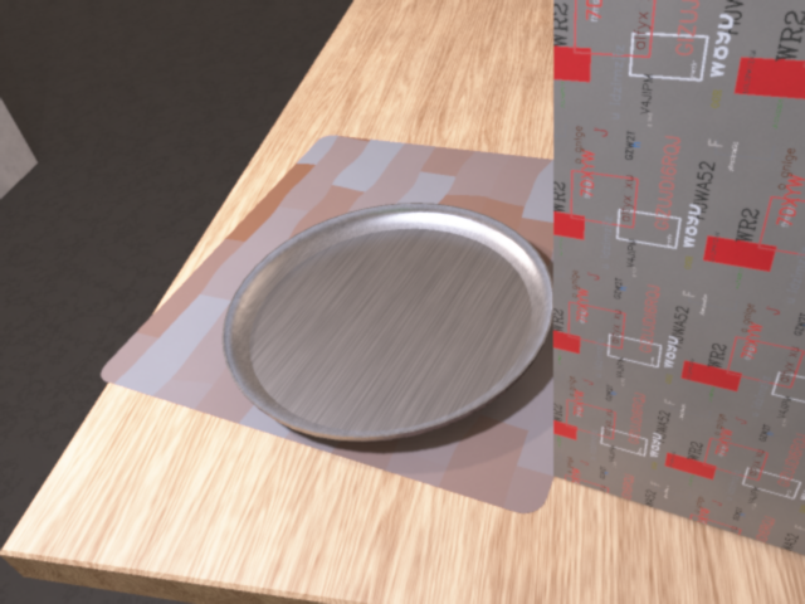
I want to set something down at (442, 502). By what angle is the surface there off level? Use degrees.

0°

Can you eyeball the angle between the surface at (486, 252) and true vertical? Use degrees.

88°

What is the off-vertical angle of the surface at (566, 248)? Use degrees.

0°

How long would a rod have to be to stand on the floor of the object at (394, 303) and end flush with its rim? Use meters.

0.013 meters

